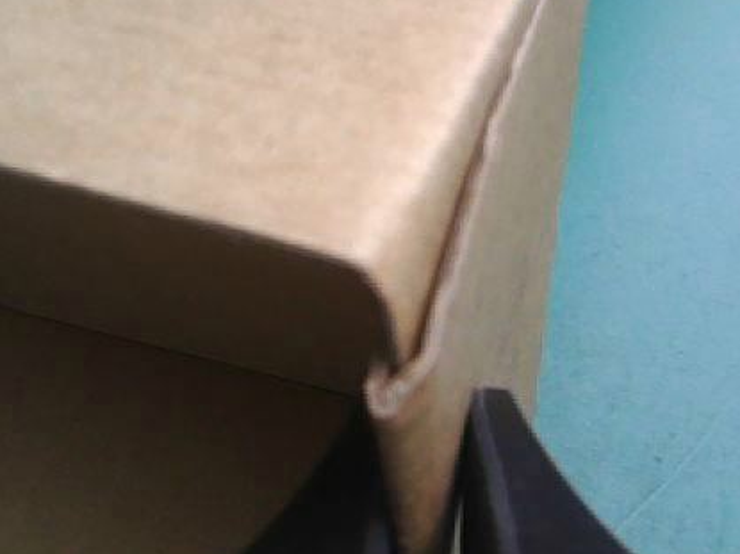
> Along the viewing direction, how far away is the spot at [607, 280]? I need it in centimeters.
30.7 cm
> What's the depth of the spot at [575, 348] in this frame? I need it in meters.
0.292 m
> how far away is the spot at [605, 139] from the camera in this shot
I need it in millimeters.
352 mm
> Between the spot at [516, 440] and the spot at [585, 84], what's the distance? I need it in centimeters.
30.3 cm
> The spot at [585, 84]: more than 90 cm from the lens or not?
Nope
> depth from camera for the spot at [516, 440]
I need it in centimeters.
10.2 cm
